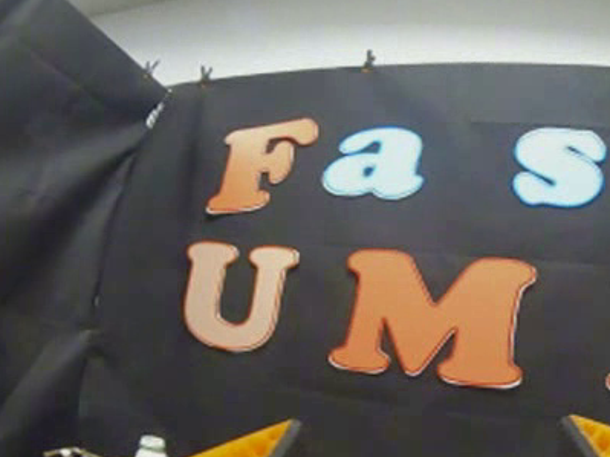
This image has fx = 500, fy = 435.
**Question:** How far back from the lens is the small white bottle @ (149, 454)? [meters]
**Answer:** The small white bottle @ (149, 454) sits about 0.753 m away.

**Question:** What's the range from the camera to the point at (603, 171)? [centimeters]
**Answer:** Close to 91.5 cm.

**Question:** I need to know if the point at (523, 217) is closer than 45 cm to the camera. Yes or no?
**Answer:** No.

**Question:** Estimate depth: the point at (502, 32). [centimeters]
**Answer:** Its depth is about 179.3 cm.

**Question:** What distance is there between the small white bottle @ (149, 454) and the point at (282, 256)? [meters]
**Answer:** About 0.568 m apart.

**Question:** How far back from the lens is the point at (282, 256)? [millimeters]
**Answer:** That's 1121 mm.

